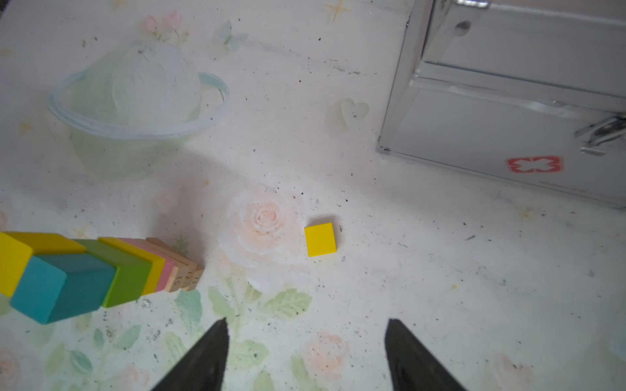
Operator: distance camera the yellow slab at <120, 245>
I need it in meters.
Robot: 0.197 m
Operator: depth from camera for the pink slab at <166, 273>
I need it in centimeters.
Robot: 20.8 cm
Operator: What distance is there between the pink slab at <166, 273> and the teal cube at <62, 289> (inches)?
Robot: 3.2 in
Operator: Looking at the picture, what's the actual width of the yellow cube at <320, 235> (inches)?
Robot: 1.2 in
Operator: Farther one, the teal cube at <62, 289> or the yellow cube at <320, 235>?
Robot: the yellow cube
